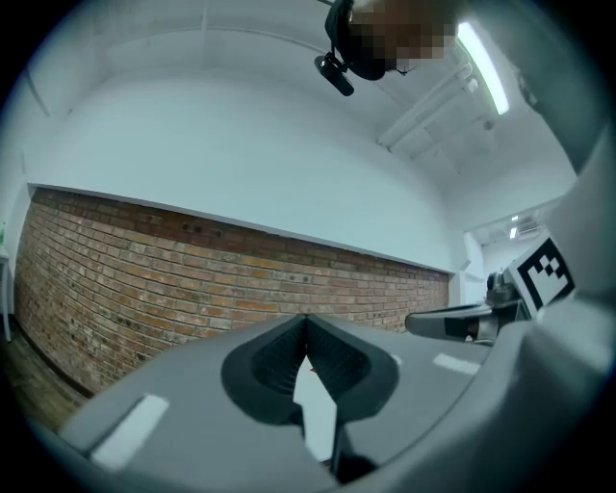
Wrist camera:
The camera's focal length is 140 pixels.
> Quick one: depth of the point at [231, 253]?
about 72.0cm
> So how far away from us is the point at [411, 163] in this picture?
about 172.7cm
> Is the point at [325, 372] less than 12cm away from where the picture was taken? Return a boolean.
true
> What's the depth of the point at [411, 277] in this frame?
about 129.3cm
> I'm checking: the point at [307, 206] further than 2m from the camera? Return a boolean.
false
